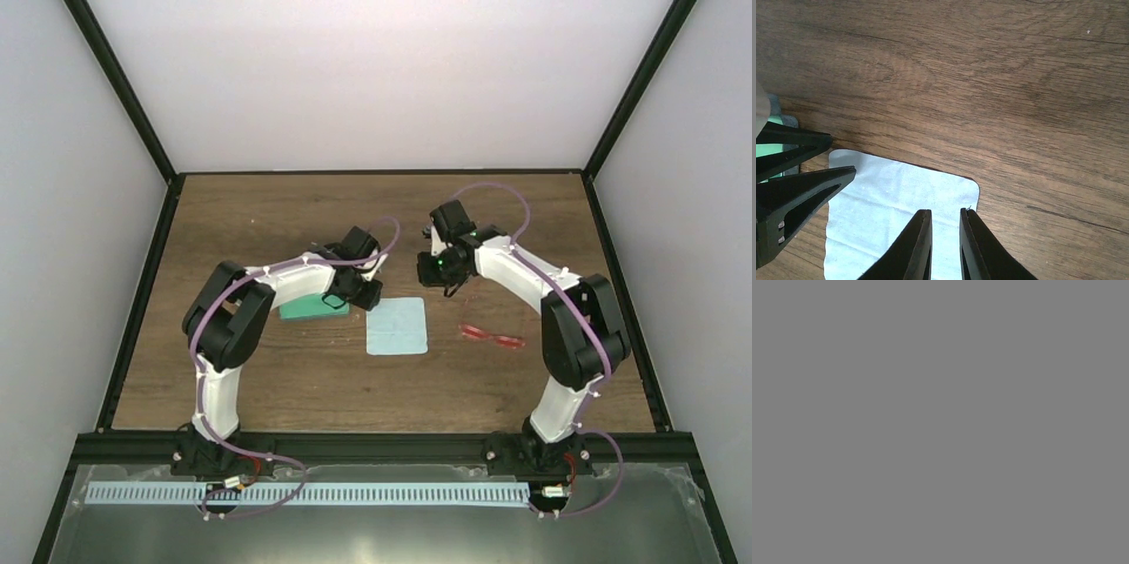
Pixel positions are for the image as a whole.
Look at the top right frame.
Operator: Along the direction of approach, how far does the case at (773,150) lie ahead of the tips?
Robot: Approximately 9.8 centimetres.
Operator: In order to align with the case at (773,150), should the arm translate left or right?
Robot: Left.
